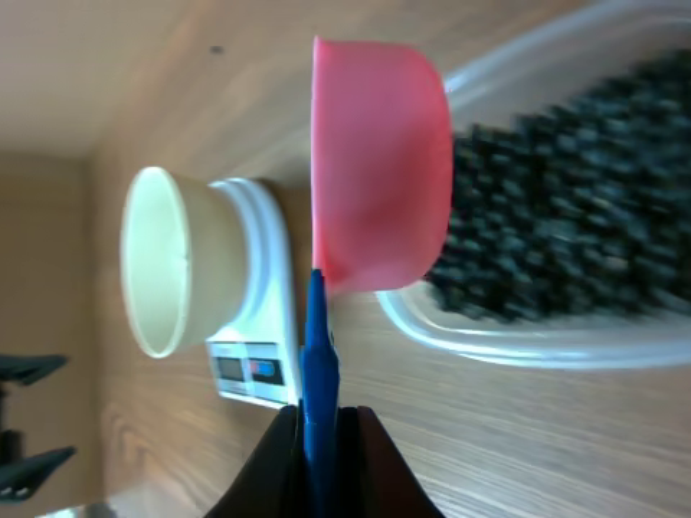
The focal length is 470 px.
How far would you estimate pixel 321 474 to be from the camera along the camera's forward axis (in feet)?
0.237

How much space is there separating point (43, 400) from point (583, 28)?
1.156 m

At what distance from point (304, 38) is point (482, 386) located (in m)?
0.311

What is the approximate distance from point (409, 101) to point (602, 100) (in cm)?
9.2

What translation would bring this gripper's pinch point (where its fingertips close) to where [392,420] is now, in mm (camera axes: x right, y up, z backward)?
(37, -81, -239)

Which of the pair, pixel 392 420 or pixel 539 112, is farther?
pixel 392 420

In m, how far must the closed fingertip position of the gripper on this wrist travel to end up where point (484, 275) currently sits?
0.133

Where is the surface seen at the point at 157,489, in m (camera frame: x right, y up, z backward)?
(-0.302, -0.372, -0.736)

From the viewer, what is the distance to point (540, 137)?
0.188 meters

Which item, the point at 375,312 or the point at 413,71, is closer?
the point at 413,71

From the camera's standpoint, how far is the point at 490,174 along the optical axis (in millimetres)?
203

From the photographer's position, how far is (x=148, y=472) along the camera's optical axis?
0.767 m

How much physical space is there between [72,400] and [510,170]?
111.5cm

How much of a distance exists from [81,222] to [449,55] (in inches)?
40.16

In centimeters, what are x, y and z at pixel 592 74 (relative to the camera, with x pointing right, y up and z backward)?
(9.3, 7.0, -17.8)

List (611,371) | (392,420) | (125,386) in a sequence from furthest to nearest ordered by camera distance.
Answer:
(125,386) > (392,420) > (611,371)

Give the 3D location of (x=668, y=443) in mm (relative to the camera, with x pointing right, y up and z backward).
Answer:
(140, -80, -206)

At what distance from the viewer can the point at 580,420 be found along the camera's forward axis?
0.769 feet

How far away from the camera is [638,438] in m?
0.215

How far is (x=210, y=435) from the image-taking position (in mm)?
573

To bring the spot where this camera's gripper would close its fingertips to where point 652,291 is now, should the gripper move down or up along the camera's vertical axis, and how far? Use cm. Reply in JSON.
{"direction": "up", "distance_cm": 2.3}

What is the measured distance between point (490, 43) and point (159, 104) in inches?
21.66

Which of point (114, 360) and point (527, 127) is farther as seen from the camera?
point (114, 360)

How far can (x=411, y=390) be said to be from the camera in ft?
1.047

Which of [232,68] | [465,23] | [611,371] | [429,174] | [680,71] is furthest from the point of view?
[232,68]

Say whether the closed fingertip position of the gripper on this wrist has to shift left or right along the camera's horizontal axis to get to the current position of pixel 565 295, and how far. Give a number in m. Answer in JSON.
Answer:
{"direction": "right", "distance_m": 0.088}

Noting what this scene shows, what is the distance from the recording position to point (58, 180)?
102.9 centimetres
